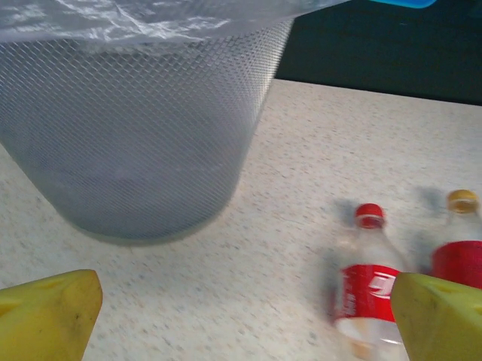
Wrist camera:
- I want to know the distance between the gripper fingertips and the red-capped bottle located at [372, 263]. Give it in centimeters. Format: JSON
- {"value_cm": 19.4}
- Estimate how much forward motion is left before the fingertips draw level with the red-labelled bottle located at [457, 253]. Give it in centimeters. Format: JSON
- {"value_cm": 14.8}
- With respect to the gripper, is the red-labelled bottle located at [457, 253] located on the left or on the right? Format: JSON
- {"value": "right"}
